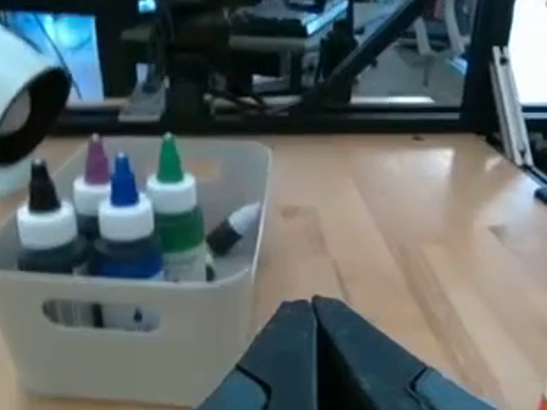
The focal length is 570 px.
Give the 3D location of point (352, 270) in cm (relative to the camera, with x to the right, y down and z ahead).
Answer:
(5.9, 4.9, 43.3)

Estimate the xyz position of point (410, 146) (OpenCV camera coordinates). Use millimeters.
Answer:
(165, -70, 699)

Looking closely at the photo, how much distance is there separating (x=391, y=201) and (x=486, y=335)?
207 millimetres

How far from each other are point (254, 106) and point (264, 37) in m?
0.297

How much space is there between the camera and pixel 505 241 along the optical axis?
0.482 meters

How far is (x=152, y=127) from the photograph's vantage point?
70.5 centimetres

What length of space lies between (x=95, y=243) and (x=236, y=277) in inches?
3.17

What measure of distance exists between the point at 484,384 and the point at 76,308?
0.747 feet

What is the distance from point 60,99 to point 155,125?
0.161 meters

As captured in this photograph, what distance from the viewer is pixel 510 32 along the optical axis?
2.305 feet

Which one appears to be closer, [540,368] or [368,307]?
[540,368]

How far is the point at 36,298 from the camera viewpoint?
0.878 feet

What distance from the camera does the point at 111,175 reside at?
28.9 centimetres

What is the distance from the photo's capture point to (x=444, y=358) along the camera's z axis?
1.129ft

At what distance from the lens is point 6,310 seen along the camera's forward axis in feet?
0.896

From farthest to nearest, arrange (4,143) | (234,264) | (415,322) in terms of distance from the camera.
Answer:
(4,143) > (234,264) > (415,322)

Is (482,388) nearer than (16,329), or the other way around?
(16,329)

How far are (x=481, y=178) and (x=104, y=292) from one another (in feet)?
1.518

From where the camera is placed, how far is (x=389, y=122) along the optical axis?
740 millimetres

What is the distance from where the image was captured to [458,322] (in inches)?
14.81

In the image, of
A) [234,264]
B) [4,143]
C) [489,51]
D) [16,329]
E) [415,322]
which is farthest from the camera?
[489,51]

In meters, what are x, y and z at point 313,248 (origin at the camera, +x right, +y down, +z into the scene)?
(0.032, 0.036, 0.461)

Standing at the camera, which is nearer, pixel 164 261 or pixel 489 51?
pixel 164 261
